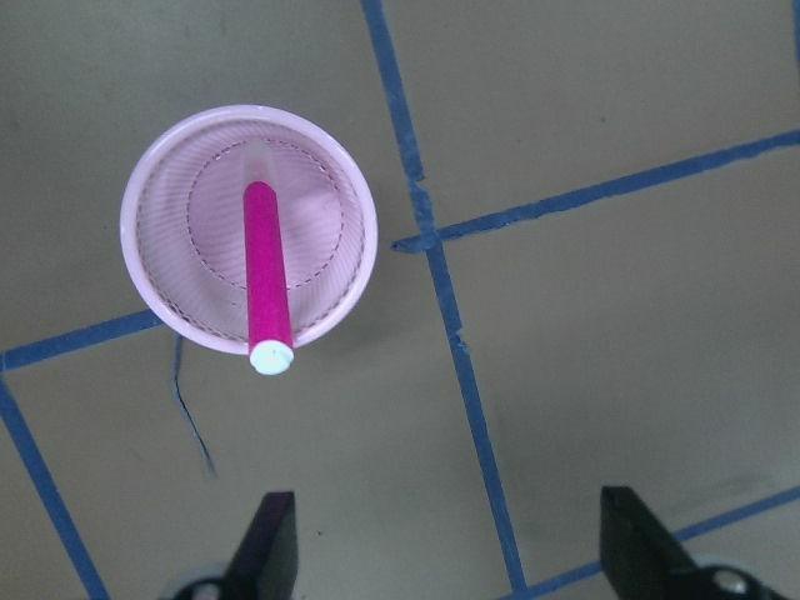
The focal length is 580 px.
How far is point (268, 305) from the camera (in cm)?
21.2
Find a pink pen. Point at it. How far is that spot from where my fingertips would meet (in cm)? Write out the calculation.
Where the fingertips would meet: pixel (445, 509), depth ≈ 16.0 cm
Pink pen: pixel (270, 344), depth ≈ 20.2 cm
Ahead = object depth − fingertip depth = 20.2 − 16.0 = 4.2 cm
Right of the fingertips ≈ -5.8 cm
Down from the fingertips ≈ -4.2 cm
Distance = √(ahead² + right² + down²) = √(4.2² + (-5.8)² + (-4.2)²) = 8.3 cm
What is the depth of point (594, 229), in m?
0.34
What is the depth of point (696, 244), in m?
0.35
